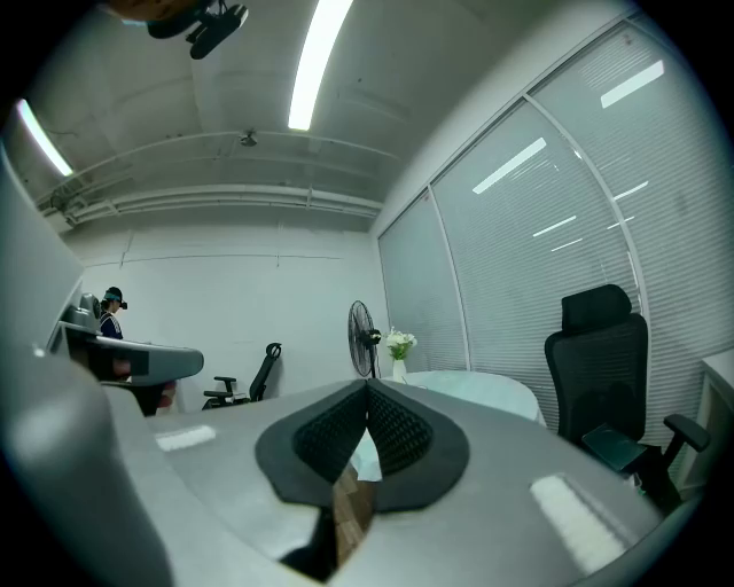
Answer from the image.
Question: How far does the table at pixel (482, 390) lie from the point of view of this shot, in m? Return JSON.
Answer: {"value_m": 0.74}

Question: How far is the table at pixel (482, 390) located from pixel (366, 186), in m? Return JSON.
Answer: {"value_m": 3.09}

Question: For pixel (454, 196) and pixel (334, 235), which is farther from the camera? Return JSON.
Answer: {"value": "pixel (334, 235)"}

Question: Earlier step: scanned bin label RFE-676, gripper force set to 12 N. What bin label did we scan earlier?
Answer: The bin label scanned earlier was RFE-676.

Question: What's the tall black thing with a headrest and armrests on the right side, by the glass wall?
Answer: It's an office chair with a mesh back.

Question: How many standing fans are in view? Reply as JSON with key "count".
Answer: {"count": 1}

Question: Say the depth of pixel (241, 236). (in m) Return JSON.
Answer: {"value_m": 1.99}

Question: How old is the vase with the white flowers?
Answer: I can't tell the vase's age from a photo.

